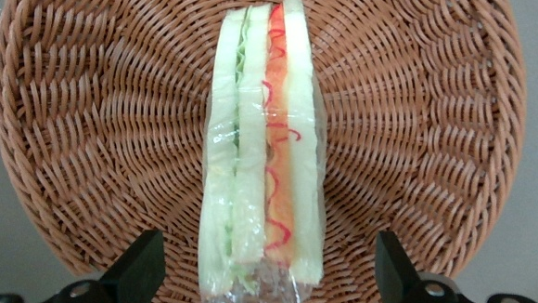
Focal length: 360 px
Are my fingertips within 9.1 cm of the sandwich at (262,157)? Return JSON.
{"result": true}
